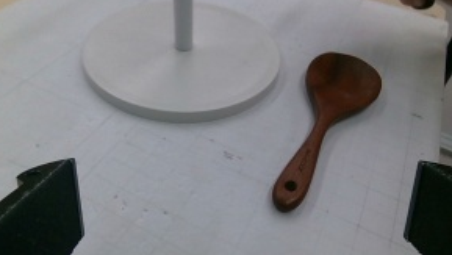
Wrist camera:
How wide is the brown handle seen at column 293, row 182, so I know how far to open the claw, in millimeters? 19 millimeters
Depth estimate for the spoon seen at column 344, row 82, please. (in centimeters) 34.3 centimeters
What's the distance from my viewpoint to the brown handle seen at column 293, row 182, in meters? 0.255 meters
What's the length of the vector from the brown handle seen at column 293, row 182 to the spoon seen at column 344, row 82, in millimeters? 149 millimeters
